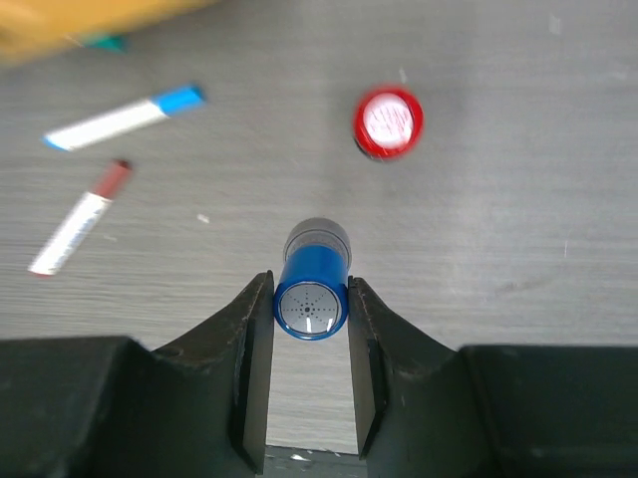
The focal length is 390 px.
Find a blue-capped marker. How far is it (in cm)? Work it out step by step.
Position in the image: (125, 117)
Edges: (120, 107), (128, 131)
Apparent size = √((128 − 120)² + (131 − 107)²) = 25 px
Physical size ≈ 1.8 cm
Distance from the camera = focal length × physical size ÷ apparent size = 390 × 1.8 ÷ 25 = 28.1 cm
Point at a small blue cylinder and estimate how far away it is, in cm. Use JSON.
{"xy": [313, 279], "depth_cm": 13.8}
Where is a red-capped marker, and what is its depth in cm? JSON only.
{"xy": [80, 217], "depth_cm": 29.8}
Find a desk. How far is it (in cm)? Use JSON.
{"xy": [498, 249], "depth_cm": 27.0}
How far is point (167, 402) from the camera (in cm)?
4.8
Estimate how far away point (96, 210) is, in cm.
29.7
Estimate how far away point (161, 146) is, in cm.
28.5
